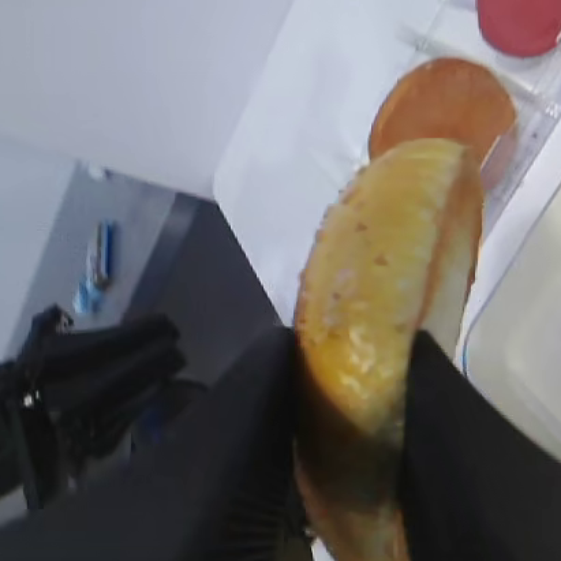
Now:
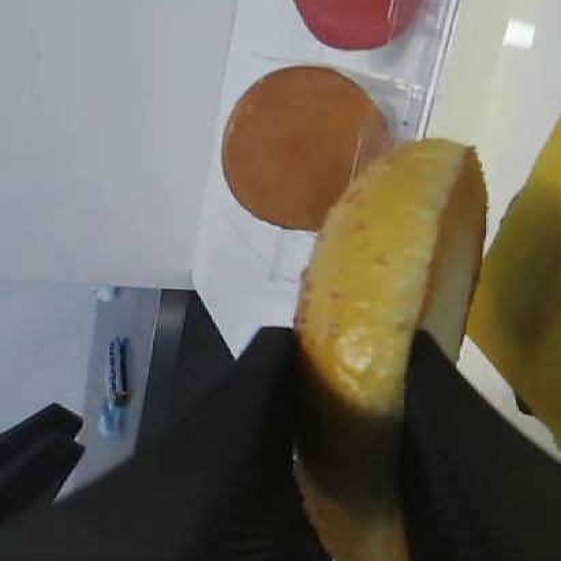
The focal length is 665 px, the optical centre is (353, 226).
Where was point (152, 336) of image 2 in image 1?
[155, 234]
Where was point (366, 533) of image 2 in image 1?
moved
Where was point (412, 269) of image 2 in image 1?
moved
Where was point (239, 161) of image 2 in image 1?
[388, 135]
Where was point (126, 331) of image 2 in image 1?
[117, 217]
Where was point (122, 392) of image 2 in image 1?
[105, 275]
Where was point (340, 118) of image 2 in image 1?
[483, 116]
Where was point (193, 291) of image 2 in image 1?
[213, 203]
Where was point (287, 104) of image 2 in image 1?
[443, 93]
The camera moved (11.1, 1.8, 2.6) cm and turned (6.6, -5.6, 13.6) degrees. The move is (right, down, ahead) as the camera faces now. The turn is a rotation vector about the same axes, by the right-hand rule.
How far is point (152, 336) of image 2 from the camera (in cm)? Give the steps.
In image 1: (155, 234)
Lens distortion: small
With the camera's turn undone = (155, 234) rotated by (-6.6, 5.6, -13.6) degrees = (238, 348)
Shift in x = 238 - 152 = 86 px
Pixels from centre = 238 - 353 = -115 px
Depth = (focal length * move right - pixels from centre * move ahead) / shift = (665 * 11.1 - (-115) * 2.6) / 86 = (7381.5 - (-299)) / 86 = 7680.5 / 86 = 89.3 cm
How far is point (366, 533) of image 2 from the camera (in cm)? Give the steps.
In image 1: it moved, so can't triangulate
Depth by eye ~ 11.3 cm
